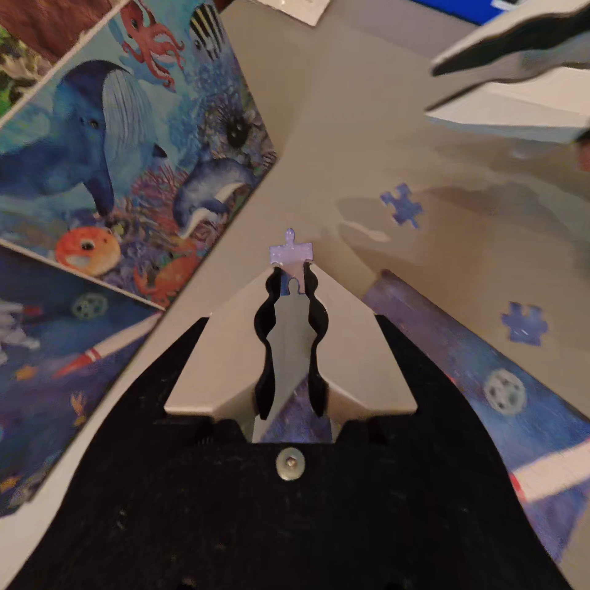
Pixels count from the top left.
- In this image, is the spot at column 536, row 269 over 6 in away from the camera? (Y/N)
- Y
- Nearer to camera: the spot at column 131, row 72, or the spot at column 481, row 155? Tell me briefly.
- The spot at column 131, row 72 sits closer.
- I want the one farther from the camera, the spot at column 570, row 44 or the spot at column 530, row 402. Tell me briefly.
- the spot at column 530, row 402
- So how far away from us is the spot at column 106, row 196 in this picture? Tell me briefly.
- Roughly 5.0 in from the viewpoint.
- Could you work out the distance between the spot at column 530, row 402 and the spot at column 570, row 44? Tell me briefly.
- That's roughly 8.4 in.
- Range to the spot at column 417, row 111? Tell me briefly.
- The spot at column 417, row 111 sits about 8.7 in away.
